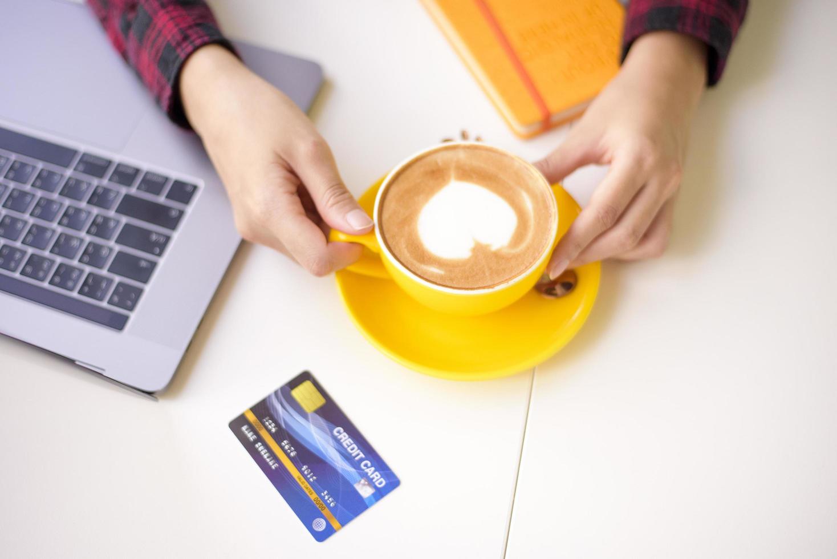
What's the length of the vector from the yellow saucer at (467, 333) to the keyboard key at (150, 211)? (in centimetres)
Roughly 20.6 centimetres.
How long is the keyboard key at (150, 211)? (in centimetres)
Roughly 3.8 centimetres.
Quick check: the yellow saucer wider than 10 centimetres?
Yes.
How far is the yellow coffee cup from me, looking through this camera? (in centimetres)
Roughly 41.3 centimetres.
